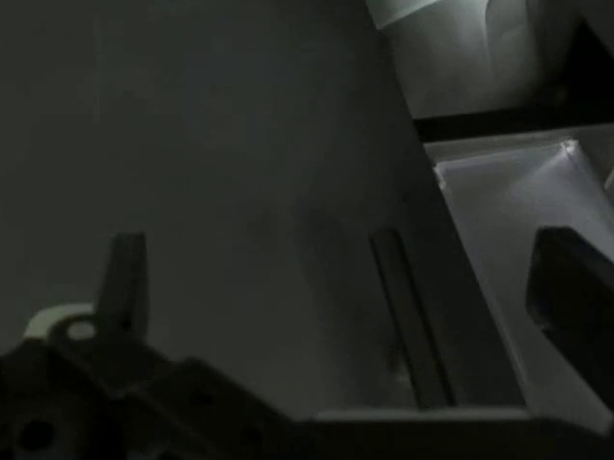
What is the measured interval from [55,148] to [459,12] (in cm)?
44.9

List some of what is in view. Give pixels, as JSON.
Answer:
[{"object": "clear bin", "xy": [536, 212]}]

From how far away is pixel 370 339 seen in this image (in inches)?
10.29

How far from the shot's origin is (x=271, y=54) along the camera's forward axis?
35.5cm

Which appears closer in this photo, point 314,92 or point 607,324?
point 607,324

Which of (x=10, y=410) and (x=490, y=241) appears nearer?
(x=10, y=410)

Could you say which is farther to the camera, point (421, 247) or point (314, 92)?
point (314, 92)

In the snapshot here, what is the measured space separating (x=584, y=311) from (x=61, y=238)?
21.3cm

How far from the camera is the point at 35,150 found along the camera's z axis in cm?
32.1

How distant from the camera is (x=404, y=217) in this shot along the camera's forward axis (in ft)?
0.955

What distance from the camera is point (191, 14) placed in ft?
1.235

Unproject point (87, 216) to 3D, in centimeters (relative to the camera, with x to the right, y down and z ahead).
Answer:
(-9.5, -0.6, 29.8)

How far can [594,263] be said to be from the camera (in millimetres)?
149

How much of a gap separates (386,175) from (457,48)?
1.322ft

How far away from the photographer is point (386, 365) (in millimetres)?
255

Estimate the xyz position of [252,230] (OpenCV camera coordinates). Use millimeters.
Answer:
(-23, 0, 291)

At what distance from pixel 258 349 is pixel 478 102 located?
1.572ft

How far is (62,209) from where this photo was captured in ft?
0.986
